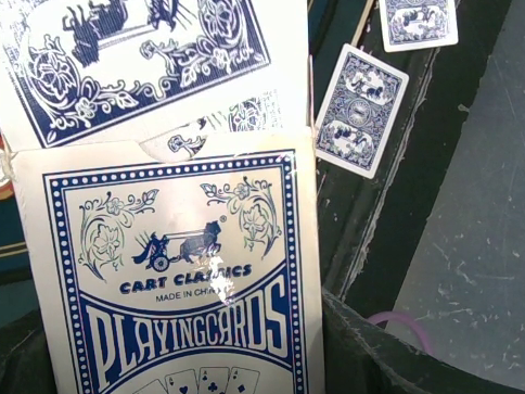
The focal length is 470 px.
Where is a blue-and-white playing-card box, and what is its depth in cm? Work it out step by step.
Position in the image: (171, 243)
Edge pixels: (44, 319), (321, 297)
Size in the image = √((321 - 44)² + (319 - 297)²) = 278 px
Real size ≈ 6.2 cm
Distance from the camera = focal length · real size / size in the image = 470 · 6.2 / 278 = 10.5 cm
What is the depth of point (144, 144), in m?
0.10
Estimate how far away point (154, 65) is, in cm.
9.4
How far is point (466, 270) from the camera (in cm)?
40.3
